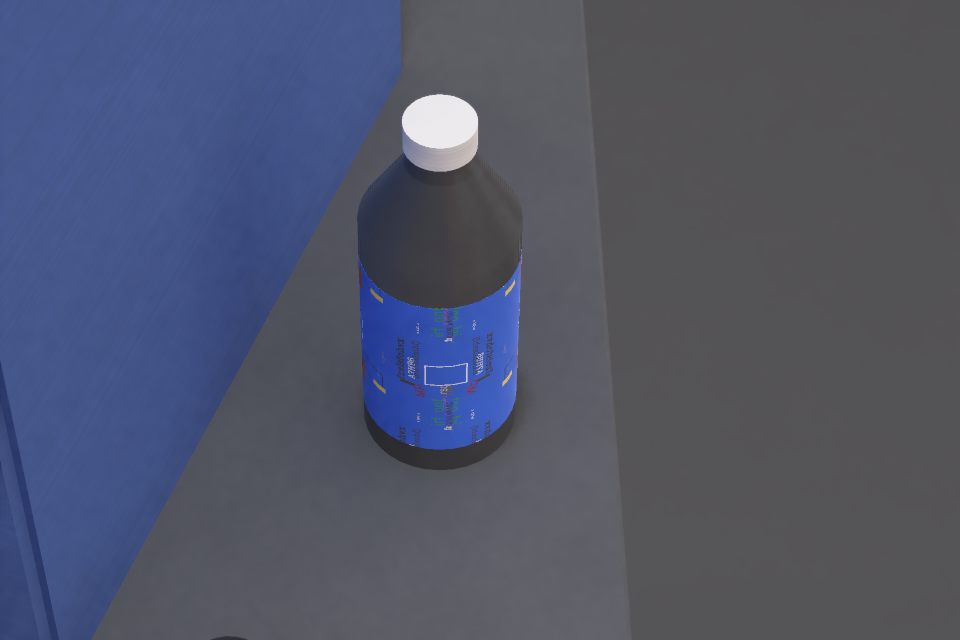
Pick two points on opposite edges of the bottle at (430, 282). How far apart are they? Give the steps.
Real size ≈ 6.7 cm
Edge pixels: (359, 282), (520, 282)
Size in pixels = 520 - 359 = 161 px
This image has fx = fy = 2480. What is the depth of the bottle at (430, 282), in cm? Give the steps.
Distance = focal length × real size / size in pixels = 2480 × 6.7 / 161 = 103.2 cm
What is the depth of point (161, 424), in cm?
104.6
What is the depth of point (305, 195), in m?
1.16
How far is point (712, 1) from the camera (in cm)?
248.6
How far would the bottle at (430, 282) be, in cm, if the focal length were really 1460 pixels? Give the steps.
Distance = focal length × real size / size in pixels = 1460 × 6.7 / 161 = 60.8 cm
